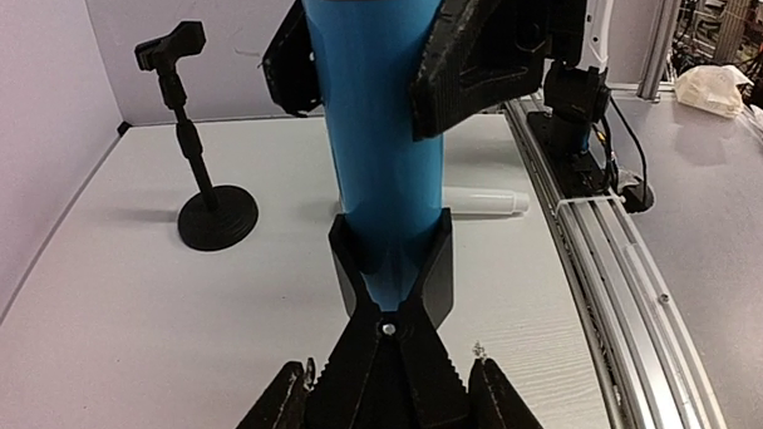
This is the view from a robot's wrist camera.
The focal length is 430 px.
Which way do you tap the light blue microphone at (382, 144), right or left in this view, to open the gap between it and the clip at (186, 40)?
(A) left (B) right
(B)

If a second camera were placed far out along the first camera's view direction, facing back at it, which object would it see as more distant, the clip at (186, 40) or the light blue microphone at (382, 144)?
(A) the clip (B) the light blue microphone
(B)

Using screen coordinates where y increases downward, is the dy needed to move a cursor from the clip at (186, 40) to the light blue microphone at (382, 144) positive or negative?
(A) negative (B) positive
(B)

To keep the light blue microphone at (382, 144) from colliding with the clip at (186, 40), which sideways direction in the image should it not be moved, left or right?
(A) left (B) right
(A)

If the clip at (186, 40) and the light blue microphone at (382, 144) were towed in a line straight toward the camera, would the light blue microphone at (382, 144) be in front?
(A) yes (B) no
(A)

